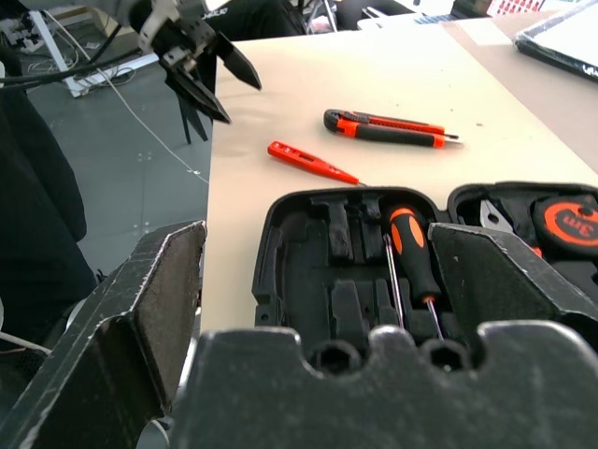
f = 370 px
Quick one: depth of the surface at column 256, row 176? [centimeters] Maybe 38.9 centimeters.
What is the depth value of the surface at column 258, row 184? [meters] About 0.379 meters from the camera.
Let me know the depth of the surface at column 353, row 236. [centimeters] Close to 30.7 centimeters.
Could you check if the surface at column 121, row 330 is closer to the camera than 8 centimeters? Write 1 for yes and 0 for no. 1
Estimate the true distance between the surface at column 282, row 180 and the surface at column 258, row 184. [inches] My estimate is 1.0 inches.
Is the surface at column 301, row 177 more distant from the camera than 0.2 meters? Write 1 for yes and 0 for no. 1
